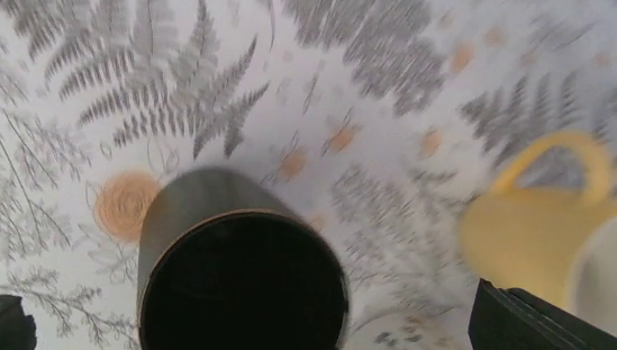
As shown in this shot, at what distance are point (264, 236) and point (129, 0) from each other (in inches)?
6.09

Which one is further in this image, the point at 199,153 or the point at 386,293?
the point at 386,293

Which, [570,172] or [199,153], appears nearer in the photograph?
[199,153]

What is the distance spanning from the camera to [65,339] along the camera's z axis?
10.59 inches

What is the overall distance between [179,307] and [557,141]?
0.721 feet

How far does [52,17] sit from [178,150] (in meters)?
0.099

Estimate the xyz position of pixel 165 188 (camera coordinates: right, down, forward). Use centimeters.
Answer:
(-8.1, 0.8, 26.7)

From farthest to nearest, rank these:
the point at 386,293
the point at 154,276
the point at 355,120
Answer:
the point at 386,293 > the point at 355,120 > the point at 154,276

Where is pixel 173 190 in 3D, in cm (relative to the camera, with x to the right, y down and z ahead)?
(-7.2, 0.8, 25.0)

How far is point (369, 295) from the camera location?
0.327 metres

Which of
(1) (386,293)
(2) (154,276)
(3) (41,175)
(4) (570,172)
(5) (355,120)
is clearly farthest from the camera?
(4) (570,172)

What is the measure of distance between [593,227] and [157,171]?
225mm

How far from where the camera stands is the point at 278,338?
0.231 m

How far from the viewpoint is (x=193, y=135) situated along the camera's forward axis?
275 millimetres

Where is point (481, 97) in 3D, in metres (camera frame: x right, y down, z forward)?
(0.113, -0.052, 0.332)

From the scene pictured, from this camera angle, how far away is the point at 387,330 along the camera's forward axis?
0.316 meters

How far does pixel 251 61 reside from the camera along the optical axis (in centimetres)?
27.9

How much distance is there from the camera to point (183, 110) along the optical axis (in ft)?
0.889

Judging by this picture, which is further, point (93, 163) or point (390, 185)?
point (390, 185)

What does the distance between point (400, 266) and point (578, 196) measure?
11.3 cm

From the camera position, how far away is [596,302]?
27.9 centimetres

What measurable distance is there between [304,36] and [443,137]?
11.5 centimetres

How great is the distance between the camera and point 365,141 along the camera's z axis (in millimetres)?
310
